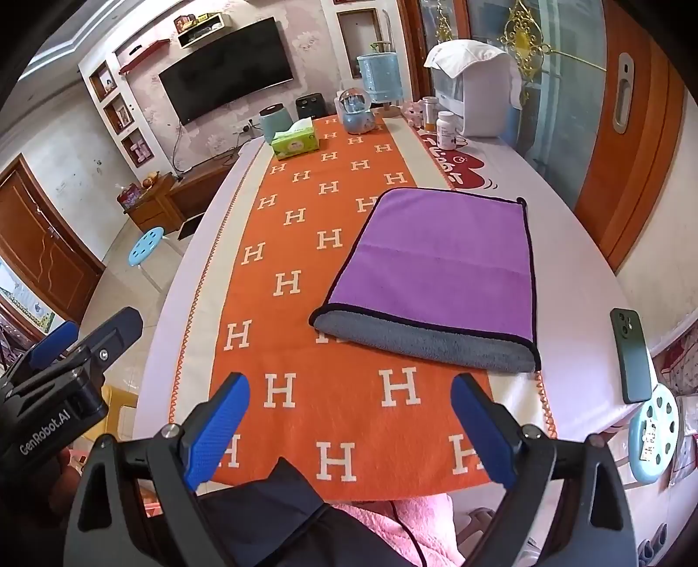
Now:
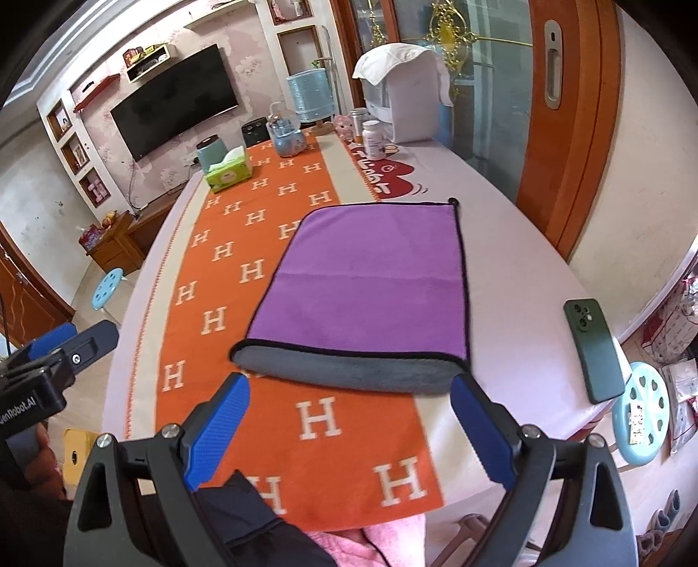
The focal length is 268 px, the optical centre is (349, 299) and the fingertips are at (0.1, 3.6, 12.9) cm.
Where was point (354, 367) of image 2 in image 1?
[439, 341]
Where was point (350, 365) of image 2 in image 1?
[434, 338]
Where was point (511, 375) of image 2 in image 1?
[567, 367]
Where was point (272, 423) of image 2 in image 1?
[351, 389]
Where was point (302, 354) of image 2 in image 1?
[388, 323]
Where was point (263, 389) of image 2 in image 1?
[343, 355]
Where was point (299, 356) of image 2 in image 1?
[385, 325]
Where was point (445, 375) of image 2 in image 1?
[518, 357]
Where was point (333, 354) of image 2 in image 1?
[420, 326]
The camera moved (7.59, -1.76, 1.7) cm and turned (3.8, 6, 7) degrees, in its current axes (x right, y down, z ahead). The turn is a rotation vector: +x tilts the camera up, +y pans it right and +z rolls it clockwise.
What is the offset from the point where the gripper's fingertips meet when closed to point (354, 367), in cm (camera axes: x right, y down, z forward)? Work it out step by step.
In image 1: (439, 341)
Lens distortion: too large to triangulate
Depth ≈ 29.2 cm
Right of the camera ≈ 0.5 cm
Down from the camera ≈ 7.6 cm
Offset = (right, down, depth) - fingertips = (0.5, 7.6, 29.2) - (0.1, 3.6, 12.9) = (0.4, 4.0, 16.3) cm
Between the fingers? no
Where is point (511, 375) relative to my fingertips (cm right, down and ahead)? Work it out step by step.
In image 1: (567, 367)
Lens distortion: too large to triangulate
Depth ≈ 26.4 cm
Right of the camera ≈ 19.1 cm
Down from the camera ≈ 8.9 cm
Offset = (right, down, depth) - fingertips = (19.1, 8.9, 26.4) - (0.1, 3.6, 12.9) = (19.0, 5.3, 13.5) cm
Between the fingers? no
